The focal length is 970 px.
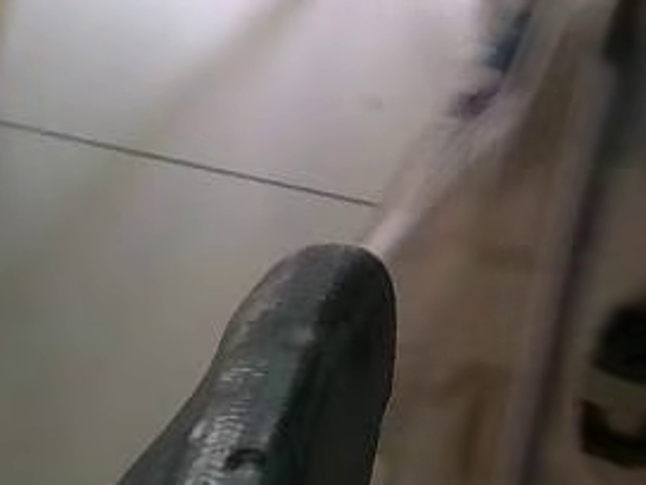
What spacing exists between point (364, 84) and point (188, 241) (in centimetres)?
21.9

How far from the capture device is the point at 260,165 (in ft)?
2.902

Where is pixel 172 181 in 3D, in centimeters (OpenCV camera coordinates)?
(-13.0, -5.5, 88.3)

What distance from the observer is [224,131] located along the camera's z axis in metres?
0.895

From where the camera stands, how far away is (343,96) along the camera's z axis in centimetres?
90.7

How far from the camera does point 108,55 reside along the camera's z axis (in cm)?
91.7

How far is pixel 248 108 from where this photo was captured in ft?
2.958

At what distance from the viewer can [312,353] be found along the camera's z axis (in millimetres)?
79

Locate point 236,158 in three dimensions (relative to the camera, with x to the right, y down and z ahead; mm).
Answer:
(-75, -77, 887)

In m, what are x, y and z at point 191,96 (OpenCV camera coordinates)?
(-0.118, -0.135, 0.905)

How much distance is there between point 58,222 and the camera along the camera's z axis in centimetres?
88.1

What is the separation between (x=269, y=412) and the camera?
7.0cm

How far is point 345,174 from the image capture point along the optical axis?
88.2cm

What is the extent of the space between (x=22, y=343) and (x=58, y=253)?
0.265ft
